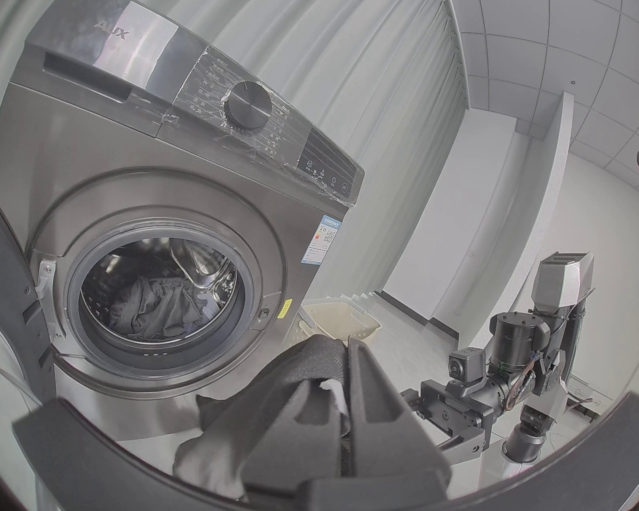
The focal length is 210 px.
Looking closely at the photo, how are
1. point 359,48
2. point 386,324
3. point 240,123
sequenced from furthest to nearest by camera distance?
point 386,324, point 359,48, point 240,123

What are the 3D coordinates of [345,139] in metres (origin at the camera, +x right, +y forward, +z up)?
(0.130, 1.002, 0.623)

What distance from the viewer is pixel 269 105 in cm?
22.0

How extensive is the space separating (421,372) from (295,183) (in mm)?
1558

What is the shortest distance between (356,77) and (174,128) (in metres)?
1.06

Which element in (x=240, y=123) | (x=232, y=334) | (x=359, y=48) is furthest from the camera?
(x=359, y=48)

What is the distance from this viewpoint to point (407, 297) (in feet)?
7.96

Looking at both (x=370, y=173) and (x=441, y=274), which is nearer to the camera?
(x=370, y=173)

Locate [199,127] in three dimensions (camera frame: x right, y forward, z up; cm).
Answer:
(-14.0, 19.1, 14.0)

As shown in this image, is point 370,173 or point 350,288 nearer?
point 370,173

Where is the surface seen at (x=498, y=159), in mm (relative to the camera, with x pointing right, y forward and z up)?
(2160, 1786, 1124)

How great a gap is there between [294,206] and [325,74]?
81.9cm

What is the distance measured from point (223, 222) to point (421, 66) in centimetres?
178.9

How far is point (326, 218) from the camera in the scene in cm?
41.2

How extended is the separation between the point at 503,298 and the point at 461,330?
3.521ft

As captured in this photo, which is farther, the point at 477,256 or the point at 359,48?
the point at 477,256

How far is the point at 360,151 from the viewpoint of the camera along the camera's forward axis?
112.6cm

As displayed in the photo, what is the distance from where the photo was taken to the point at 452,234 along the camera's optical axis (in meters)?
2.15

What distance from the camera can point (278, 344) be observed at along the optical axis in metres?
0.53

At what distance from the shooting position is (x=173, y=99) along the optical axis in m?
0.15

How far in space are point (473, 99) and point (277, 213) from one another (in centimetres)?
316.0

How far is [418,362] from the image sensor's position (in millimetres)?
1405

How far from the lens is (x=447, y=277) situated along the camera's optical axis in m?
2.17
